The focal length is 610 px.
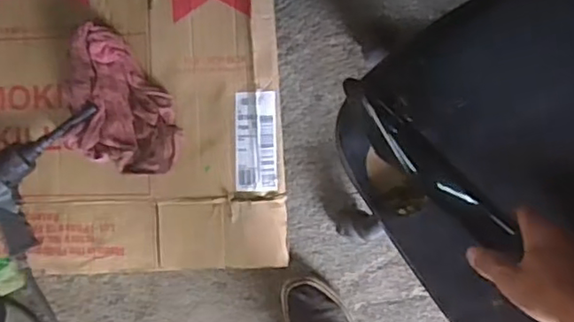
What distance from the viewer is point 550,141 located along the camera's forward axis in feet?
2.418

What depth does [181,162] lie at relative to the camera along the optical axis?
1106mm

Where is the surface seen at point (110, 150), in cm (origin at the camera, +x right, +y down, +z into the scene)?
(-32.5, -1.9, 110.2)

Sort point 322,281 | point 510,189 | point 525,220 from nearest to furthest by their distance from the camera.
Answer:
point 525,220, point 510,189, point 322,281

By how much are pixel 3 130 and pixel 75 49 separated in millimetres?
219

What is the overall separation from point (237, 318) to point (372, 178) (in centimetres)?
50.4

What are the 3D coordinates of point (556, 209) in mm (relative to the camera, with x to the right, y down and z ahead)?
(303, 54, 718)

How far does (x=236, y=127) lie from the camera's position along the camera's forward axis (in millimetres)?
1100

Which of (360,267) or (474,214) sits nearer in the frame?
(474,214)

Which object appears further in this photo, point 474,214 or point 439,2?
point 439,2

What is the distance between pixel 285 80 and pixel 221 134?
155mm

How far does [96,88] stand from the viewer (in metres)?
1.086

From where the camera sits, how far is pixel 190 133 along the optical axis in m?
1.102

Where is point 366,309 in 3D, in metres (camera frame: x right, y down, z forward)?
(0.144, 0.271, 1.139)

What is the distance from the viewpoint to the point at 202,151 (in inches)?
43.50

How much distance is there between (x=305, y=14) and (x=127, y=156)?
0.417 meters

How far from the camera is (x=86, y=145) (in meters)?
1.098

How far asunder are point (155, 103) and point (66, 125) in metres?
0.174

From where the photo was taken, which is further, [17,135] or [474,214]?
[17,135]

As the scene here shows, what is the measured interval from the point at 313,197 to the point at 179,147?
0.262 m

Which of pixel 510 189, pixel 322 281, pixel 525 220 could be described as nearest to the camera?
pixel 525 220

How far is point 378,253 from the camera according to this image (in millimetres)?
1138

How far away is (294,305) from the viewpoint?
108.1 cm
